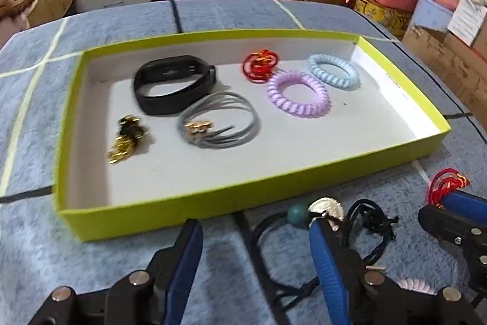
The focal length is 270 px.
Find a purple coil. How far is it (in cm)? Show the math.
Location: (319, 106)
Edges: (267, 85), (330, 102)
Span in pixels = sqrt((330 - 267)^2 + (102 - 85)^2) = 65 px
Physical span: about 5.4 cm
Depth = focal length * physical span / span in pixels = 270 * 5.4 / 65 = 22.4 cm
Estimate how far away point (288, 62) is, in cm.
25.8
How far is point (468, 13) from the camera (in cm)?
61.8
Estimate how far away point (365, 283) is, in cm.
7.3
